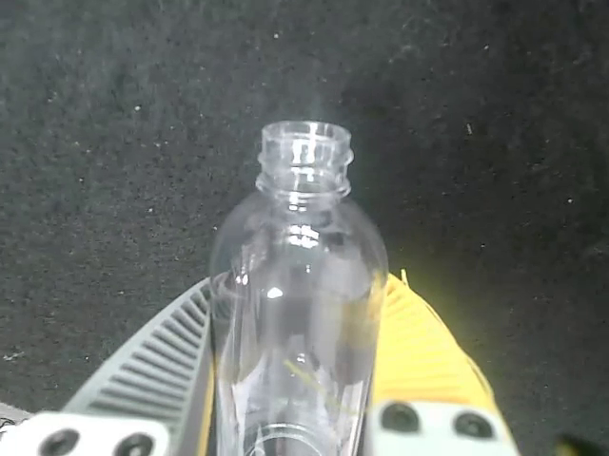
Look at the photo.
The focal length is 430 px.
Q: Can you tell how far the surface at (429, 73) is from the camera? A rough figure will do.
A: Approximately 122 millimeters.
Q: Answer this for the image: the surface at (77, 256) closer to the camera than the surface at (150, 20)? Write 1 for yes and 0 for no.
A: 0
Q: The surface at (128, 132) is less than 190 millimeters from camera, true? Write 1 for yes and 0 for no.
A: 1
